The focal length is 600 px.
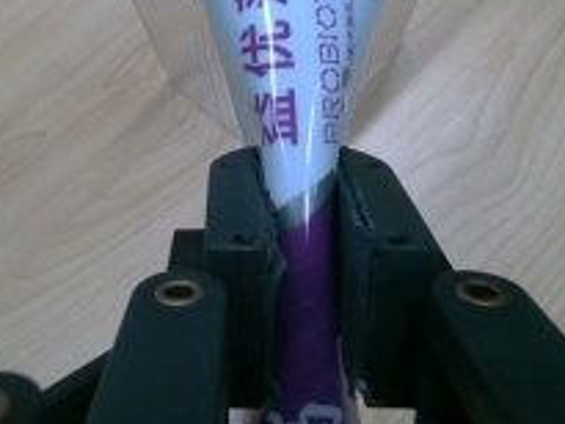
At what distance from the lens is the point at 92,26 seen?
12.43 inches

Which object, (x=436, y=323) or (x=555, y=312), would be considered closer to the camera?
(x=436, y=323)

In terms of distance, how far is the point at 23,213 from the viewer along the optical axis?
279 mm

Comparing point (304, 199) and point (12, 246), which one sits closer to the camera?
point (304, 199)

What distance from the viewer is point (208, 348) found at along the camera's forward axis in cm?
6.4

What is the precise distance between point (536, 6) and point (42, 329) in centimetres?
29.2

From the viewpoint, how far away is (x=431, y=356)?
0.260 feet

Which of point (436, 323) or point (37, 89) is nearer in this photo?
point (436, 323)

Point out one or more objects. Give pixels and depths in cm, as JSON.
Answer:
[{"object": "tube", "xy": [299, 42], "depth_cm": 9.3}]

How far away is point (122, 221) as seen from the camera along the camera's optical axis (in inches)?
10.94

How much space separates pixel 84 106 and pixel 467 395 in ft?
0.90

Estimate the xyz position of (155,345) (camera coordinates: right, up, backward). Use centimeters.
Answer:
(-1.4, -1.4, -6.4)

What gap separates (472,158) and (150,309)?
242 mm

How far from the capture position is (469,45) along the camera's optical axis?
0.31 meters

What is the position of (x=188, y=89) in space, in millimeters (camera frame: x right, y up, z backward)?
(-46, 59, -283)

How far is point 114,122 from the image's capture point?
29.6 centimetres

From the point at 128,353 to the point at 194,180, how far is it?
0.740 feet

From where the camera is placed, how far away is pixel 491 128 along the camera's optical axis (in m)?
0.29
